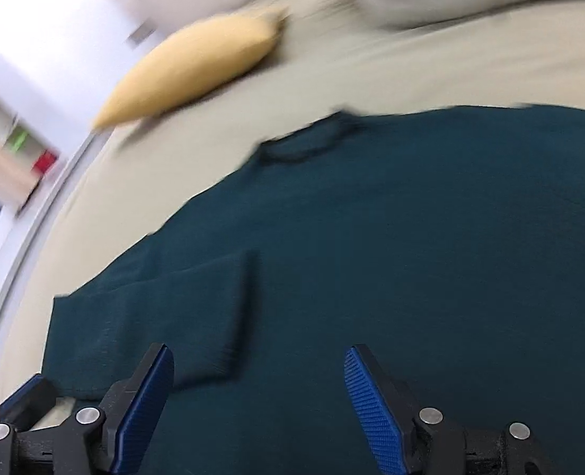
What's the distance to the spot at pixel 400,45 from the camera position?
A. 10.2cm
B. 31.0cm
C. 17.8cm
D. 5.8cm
B

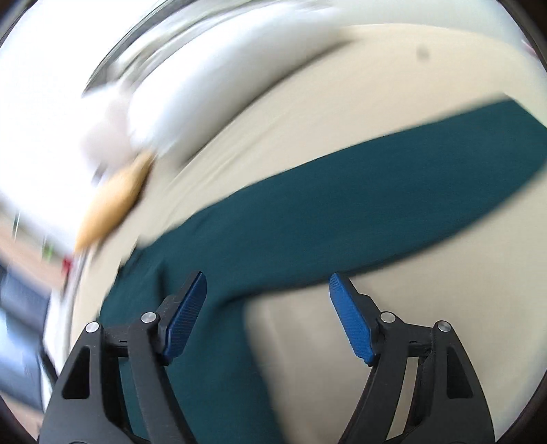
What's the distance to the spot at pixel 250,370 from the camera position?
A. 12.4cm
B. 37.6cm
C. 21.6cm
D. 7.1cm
A

